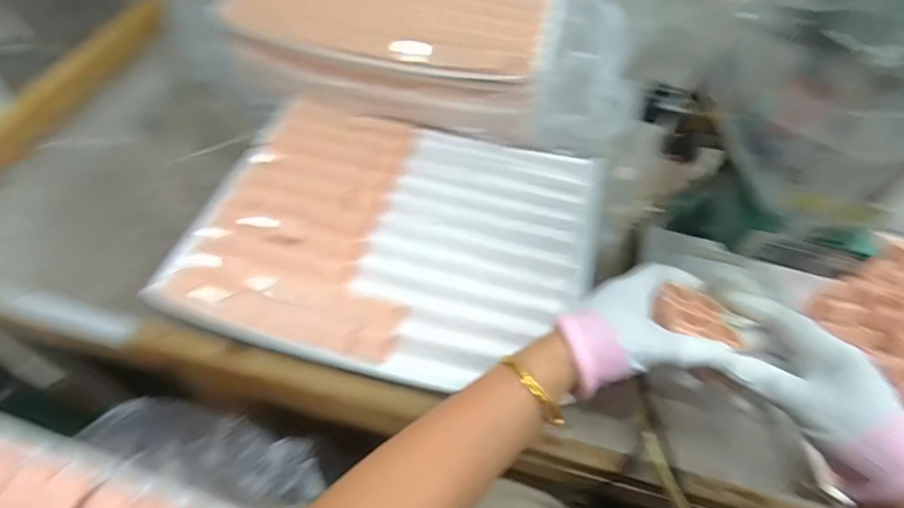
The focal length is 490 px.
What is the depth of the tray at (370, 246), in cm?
51.5
